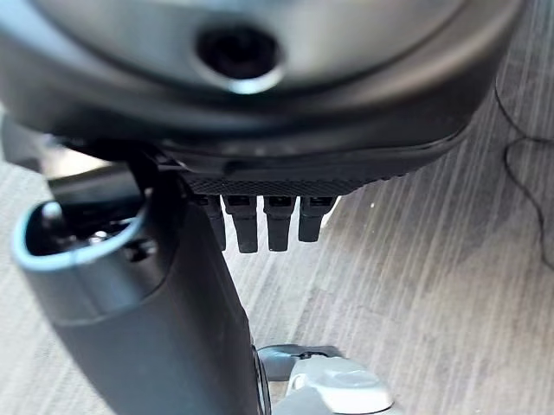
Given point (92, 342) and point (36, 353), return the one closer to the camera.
point (92, 342)
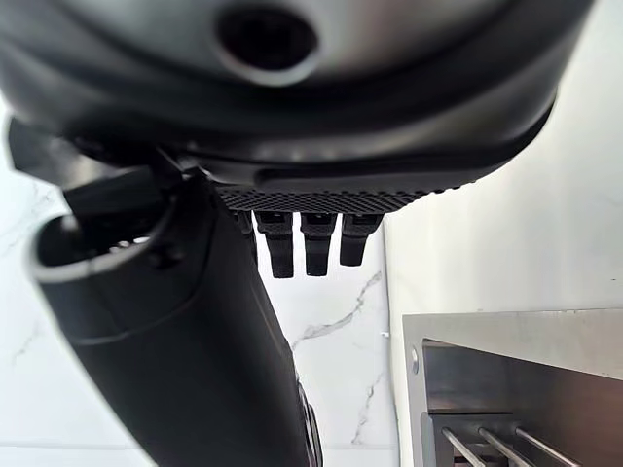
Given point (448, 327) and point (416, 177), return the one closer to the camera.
point (416, 177)
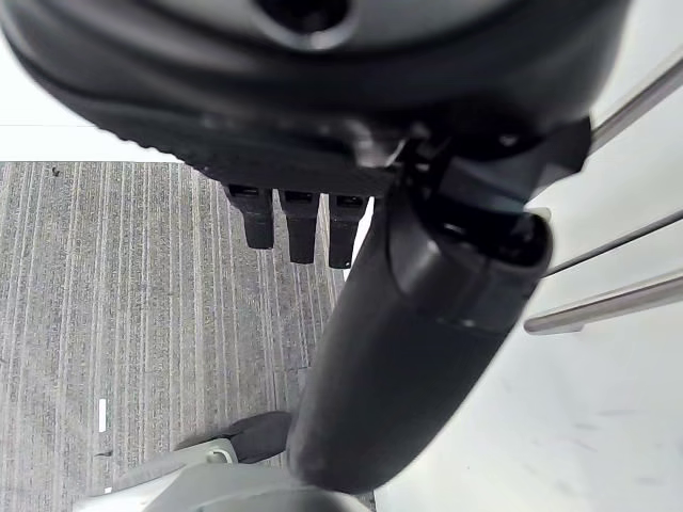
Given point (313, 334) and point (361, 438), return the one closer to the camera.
point (361, 438)
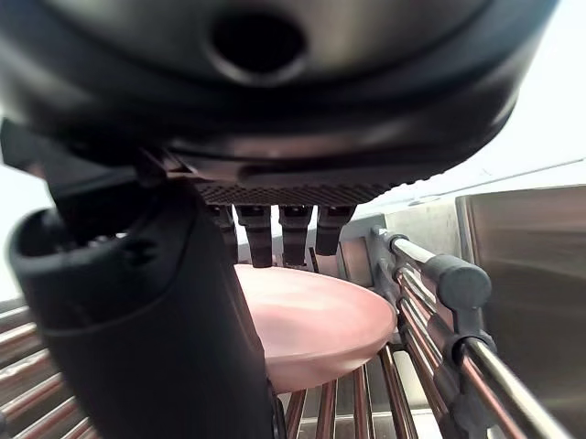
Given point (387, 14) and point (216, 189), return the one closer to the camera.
point (387, 14)
